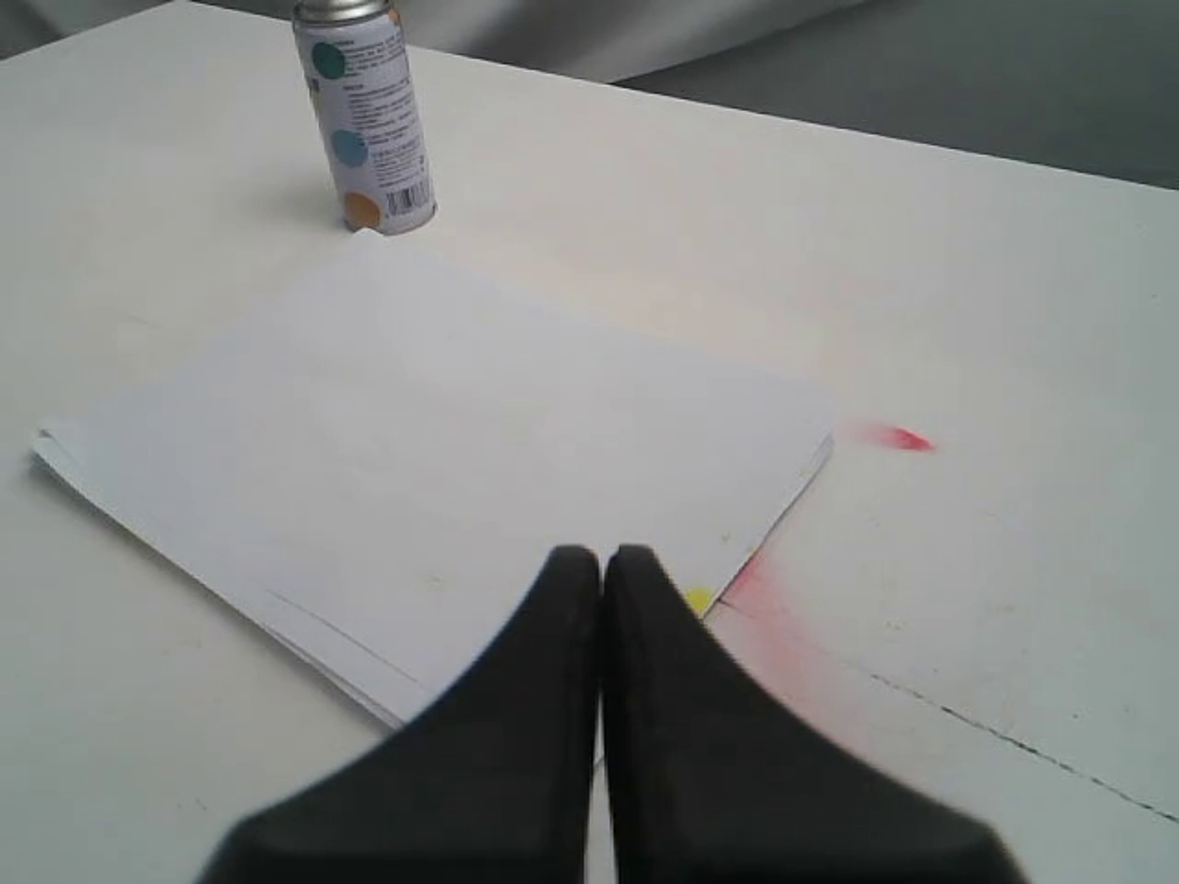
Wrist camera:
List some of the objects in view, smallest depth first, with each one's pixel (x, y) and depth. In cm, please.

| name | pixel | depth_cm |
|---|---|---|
| white paper sheet | [374, 465] | 40.5 |
| spray paint can | [354, 61] | 50.5 |

